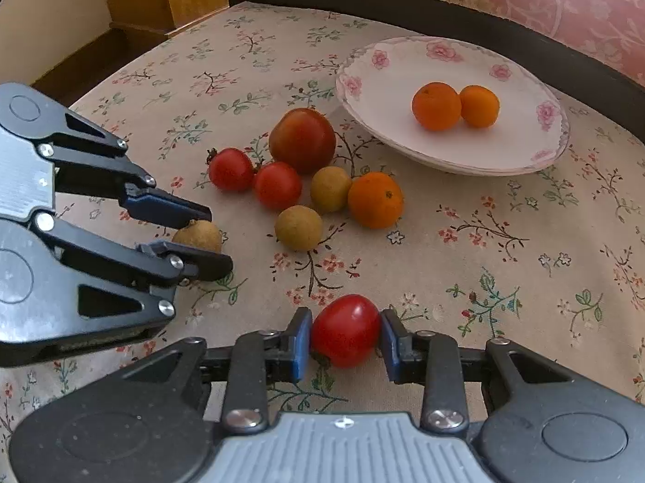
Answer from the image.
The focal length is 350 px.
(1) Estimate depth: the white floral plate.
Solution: The white floral plate sits about 26.8 centimetres away.
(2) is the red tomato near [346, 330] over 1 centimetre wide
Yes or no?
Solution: yes
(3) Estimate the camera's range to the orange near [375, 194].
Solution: 18.7 centimetres or so.
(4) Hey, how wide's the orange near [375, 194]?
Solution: That'd be about 3.1 centimetres.
